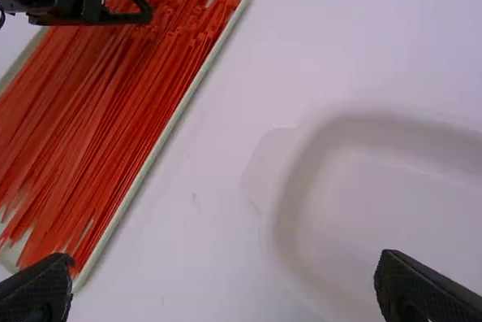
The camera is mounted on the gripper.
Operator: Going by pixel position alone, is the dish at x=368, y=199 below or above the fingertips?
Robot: above
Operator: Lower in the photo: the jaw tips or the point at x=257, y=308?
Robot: the point at x=257, y=308
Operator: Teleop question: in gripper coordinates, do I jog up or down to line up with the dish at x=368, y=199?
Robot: down
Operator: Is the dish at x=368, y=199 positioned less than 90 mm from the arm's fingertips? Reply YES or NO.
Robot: NO
